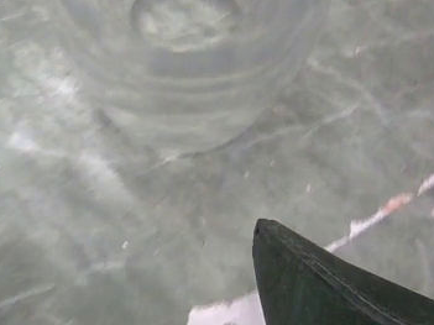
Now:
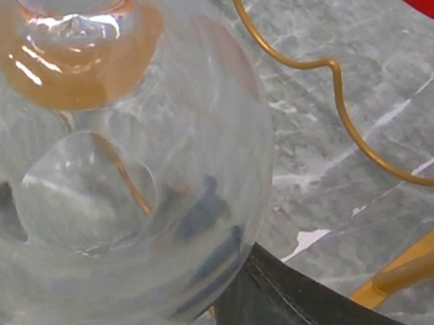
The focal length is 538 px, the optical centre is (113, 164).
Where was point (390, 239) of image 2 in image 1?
out of view
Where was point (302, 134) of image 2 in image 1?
out of view
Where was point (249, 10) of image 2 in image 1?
out of view
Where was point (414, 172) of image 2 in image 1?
out of view
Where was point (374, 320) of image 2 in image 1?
on the gripper
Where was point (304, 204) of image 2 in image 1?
out of view
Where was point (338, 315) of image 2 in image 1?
on the gripper
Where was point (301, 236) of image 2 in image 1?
out of view
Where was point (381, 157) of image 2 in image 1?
out of view
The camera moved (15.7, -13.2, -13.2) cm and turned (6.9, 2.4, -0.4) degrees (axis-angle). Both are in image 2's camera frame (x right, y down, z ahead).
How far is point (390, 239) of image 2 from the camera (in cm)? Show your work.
In image 1: out of view, so can't triangulate
Depth ≈ 33.1 cm
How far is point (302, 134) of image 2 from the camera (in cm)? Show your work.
In image 1: out of view, so can't triangulate
Depth ≈ 36.0 cm
